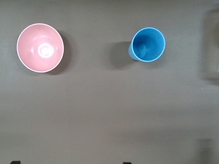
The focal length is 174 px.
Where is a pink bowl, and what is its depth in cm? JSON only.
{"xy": [40, 48], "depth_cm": 53.1}
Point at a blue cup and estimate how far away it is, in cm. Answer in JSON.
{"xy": [147, 44], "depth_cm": 50.4}
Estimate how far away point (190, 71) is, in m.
0.531
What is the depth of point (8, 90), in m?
0.568
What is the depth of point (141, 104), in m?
0.554
